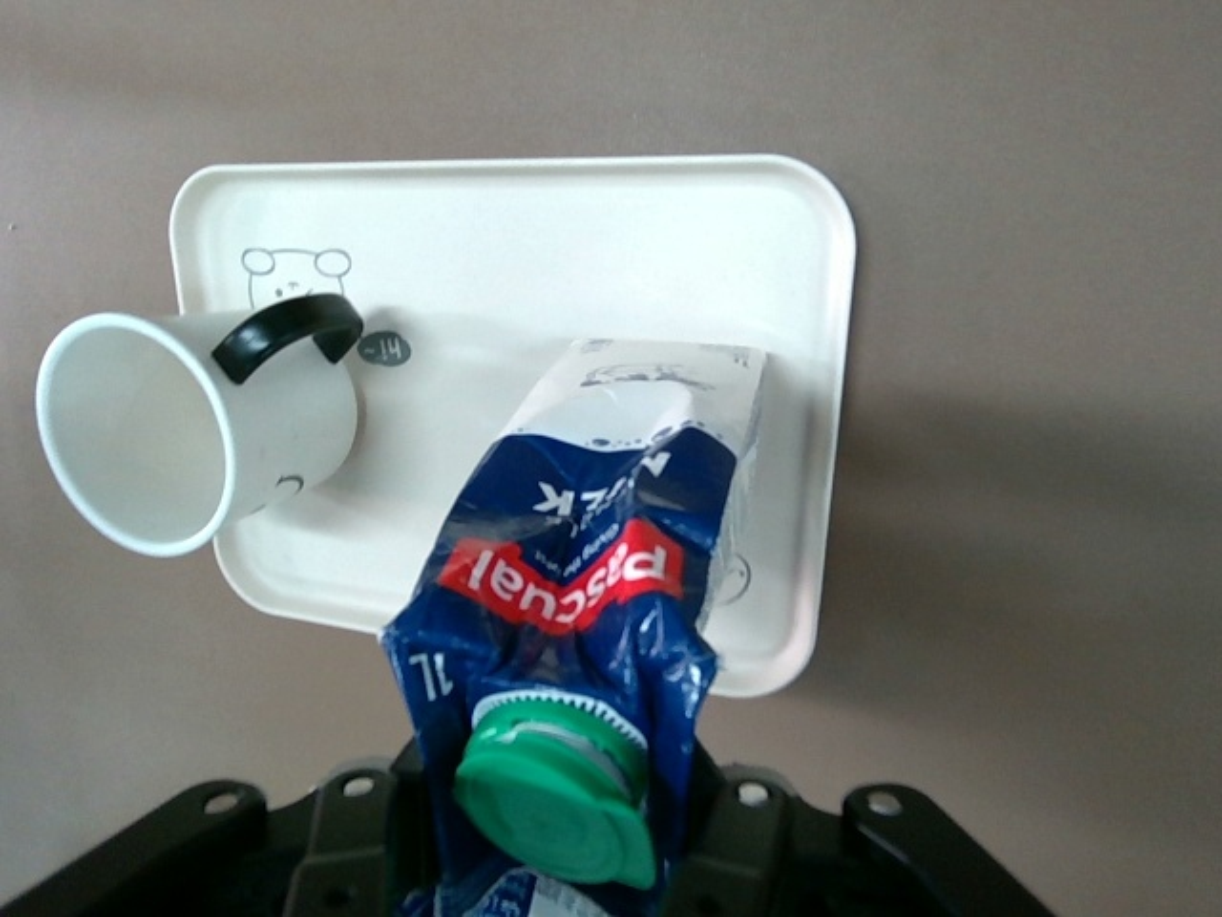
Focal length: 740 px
Sweeping upward from the bottom border of the picture, would the green cap at 554,774 be reached after the cup at 180,421? -> no
If a spotlight crossed the photo starting at the right edge, would it light the cup at 180,421 after or before lighting the centre? -> after
Is it false that the cup at 180,421 is bigger than the green cap at 554,774 in real life? -> no
To guard the cup at 180,421 against a sideways collision with the green cap at 554,774, on which side of the cup at 180,421 should a bumper go, right or left? -> right
In the sentence 'the green cap at 554,774 is ___ than the cup at 180,421', which word makes the sentence true, smaller or bigger? -> smaller
